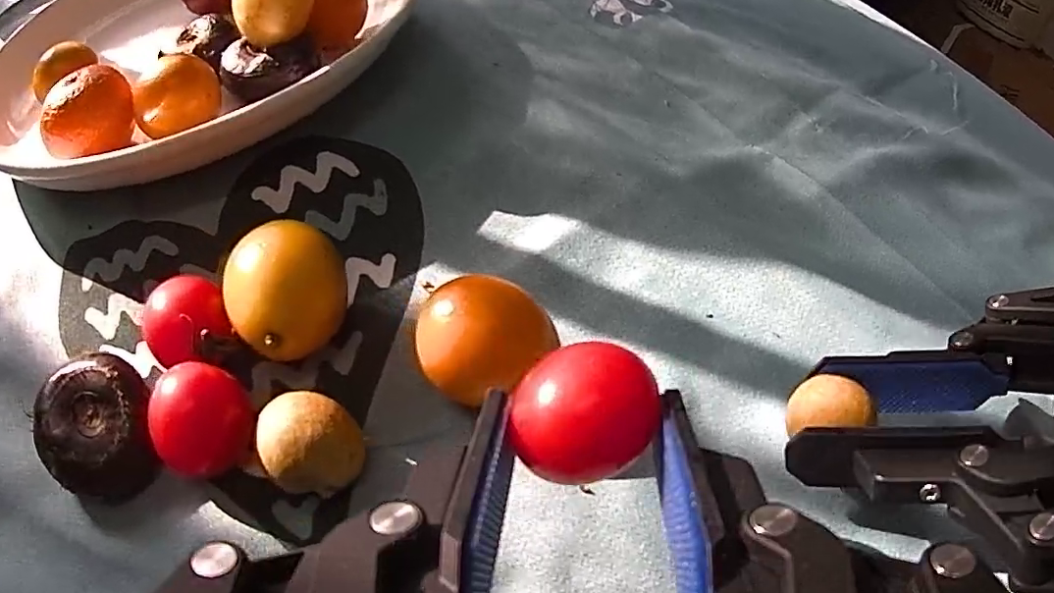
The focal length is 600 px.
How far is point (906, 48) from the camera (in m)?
0.39
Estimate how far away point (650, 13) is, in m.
0.32
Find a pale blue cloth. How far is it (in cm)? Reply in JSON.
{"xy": [730, 176], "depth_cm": 25.0}
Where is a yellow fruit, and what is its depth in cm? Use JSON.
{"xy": [284, 278], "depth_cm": 14.7}
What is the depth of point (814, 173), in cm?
25.8
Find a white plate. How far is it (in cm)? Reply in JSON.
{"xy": [126, 12], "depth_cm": 27.7}
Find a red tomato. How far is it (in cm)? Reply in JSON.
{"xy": [583, 410], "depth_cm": 10.6}
